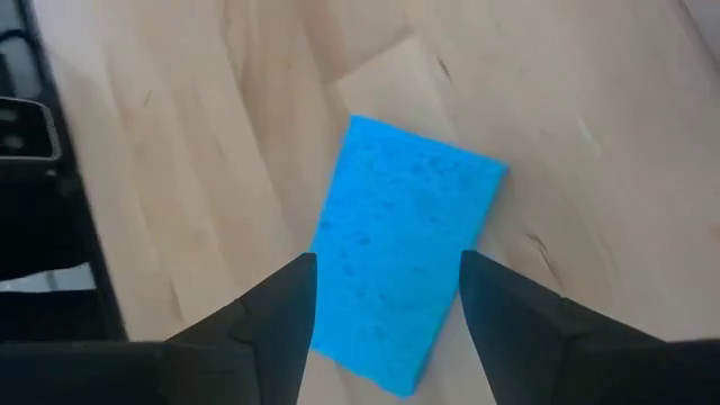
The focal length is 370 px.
Prompt: Check if the spot at pixel column 609, row 262 is closer to camera than the spot at pixel column 248, row 28. Yes or no?
Response: yes

Prompt: Is the spot at pixel column 447, row 127 out past 60 mm from the camera? Yes or no?
Response: yes

Prompt: Is it more than 100 mm from the camera to the spot at pixel column 368, row 181? Yes or no?
Response: yes

Prompt: If you measured straight from the spot at pixel column 368, row 181 to the spot at pixel column 447, row 127 with a ruler, what would you get?
Response: Measured point to point, the spot at pixel column 368, row 181 and the spot at pixel column 447, row 127 are 39 mm apart.

